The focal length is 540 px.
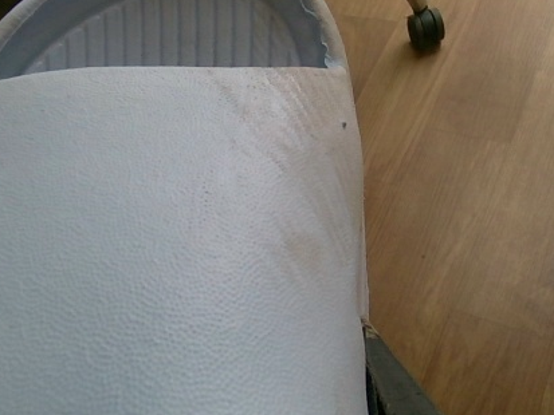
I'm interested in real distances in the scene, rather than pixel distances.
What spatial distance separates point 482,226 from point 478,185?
0.181ft

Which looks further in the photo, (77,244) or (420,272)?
(420,272)

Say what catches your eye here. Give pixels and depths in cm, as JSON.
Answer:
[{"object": "pale blue slide sandal", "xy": [120, 296], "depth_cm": 6.2}, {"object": "held sandal", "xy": [133, 257], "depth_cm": 6.3}]

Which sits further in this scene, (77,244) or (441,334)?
(441,334)

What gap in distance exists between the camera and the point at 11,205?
0.068 metres

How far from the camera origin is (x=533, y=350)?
52.2 centimetres

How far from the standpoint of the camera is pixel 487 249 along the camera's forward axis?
23.03 inches

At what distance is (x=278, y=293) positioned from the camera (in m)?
0.065

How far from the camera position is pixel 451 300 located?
0.567 m

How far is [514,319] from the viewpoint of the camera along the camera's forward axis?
54.1cm

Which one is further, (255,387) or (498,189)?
(498,189)

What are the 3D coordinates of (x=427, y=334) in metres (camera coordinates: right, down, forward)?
(0.157, 0.133, 0.555)

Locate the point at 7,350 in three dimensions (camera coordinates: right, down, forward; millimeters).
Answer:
(-31, 16, 61)

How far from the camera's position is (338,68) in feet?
0.281

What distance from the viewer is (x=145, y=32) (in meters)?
0.103
